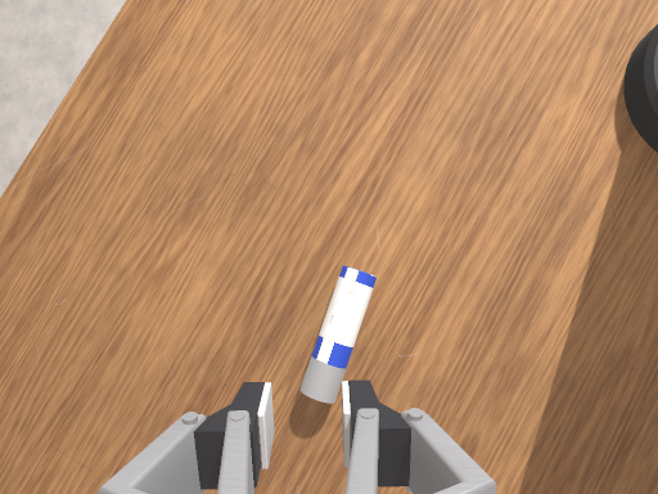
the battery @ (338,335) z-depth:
21.3 centimetres
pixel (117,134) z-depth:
25.4 centimetres
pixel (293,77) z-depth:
25.0 centimetres
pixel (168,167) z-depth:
24.9 centimetres
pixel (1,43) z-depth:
133.2 centimetres
